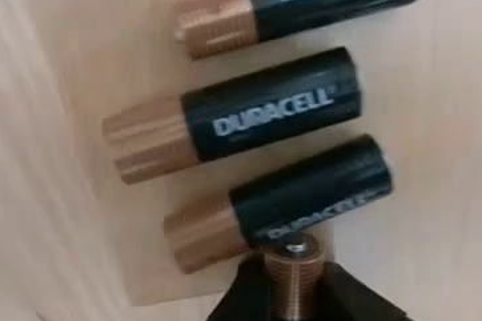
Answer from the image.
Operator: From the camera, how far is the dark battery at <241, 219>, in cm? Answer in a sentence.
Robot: The range from the camera to the dark battery at <241, 219> is 8 centimetres.
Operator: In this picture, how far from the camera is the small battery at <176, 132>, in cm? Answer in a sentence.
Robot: Measured from the camera, the small battery at <176, 132> is 7 centimetres away.
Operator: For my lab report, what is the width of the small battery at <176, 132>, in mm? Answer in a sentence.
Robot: To grasp the small battery at <176, 132>, the gripper must open about 11 millimetres.
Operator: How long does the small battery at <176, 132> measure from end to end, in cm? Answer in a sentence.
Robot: End to end, the small battery at <176, 132> spans about 4 centimetres.
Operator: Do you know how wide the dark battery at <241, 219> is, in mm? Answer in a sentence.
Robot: The dark battery at <241, 219> is roughly 11 millimetres across.
